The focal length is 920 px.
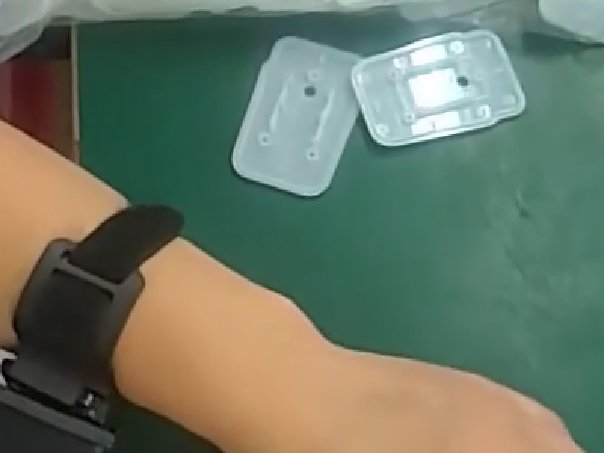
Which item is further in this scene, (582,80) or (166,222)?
(582,80)

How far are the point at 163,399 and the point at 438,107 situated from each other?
171 millimetres

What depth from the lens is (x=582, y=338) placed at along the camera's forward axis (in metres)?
0.36

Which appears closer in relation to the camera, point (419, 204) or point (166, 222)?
point (166, 222)

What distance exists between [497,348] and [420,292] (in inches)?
1.42

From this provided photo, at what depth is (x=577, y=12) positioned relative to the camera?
1.263 ft

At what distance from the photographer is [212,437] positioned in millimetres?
301

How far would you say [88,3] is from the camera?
0.38m

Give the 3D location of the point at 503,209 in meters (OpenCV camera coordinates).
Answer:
(0.082, -0.008, 0.376)

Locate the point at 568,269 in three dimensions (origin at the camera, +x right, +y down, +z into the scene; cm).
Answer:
(10.5, 1.6, 36.9)

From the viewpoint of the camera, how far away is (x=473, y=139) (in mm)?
385

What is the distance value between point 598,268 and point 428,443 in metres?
0.12

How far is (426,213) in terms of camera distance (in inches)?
14.88

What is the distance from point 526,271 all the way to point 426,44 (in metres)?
0.10

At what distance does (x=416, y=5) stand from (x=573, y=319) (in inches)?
5.69

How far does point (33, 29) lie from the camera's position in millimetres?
380

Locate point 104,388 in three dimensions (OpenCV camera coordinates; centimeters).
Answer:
(-6.5, 5.3, 31.2)

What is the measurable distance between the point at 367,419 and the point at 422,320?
0.09 meters

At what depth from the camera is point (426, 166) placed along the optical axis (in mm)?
383

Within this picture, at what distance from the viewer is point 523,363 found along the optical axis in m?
0.36
